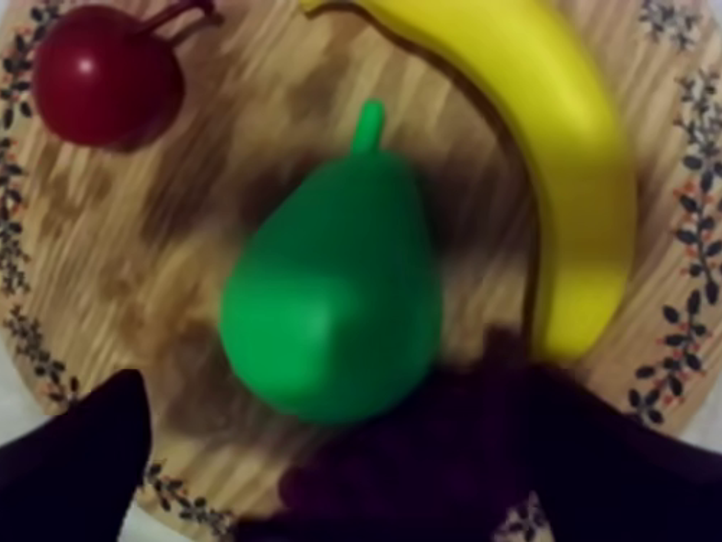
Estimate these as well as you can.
Give a pixel on a round wooden board, and its distance along the optical axis in millimeters.
(97, 260), 226 mm
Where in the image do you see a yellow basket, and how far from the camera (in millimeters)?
No yellow basket in view
Give the pixel coordinates of the banana.
(571, 173)
Give a pixel on the green pear, and its distance along the optical axis in millimeters.
(335, 296), 147 mm
